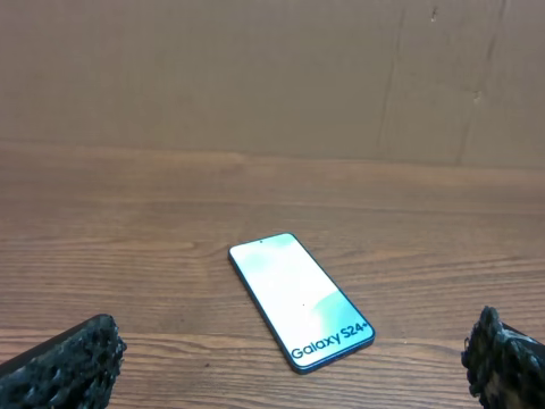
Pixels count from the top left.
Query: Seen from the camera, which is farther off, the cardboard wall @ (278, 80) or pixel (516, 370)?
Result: The cardboard wall @ (278, 80).
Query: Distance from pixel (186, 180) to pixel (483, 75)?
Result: Roughly 18.6in.
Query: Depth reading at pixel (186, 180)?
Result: Roughly 20.9in.
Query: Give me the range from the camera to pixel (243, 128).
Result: Roughly 23.4in.
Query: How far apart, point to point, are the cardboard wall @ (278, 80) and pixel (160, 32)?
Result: Roughly 7.0in.
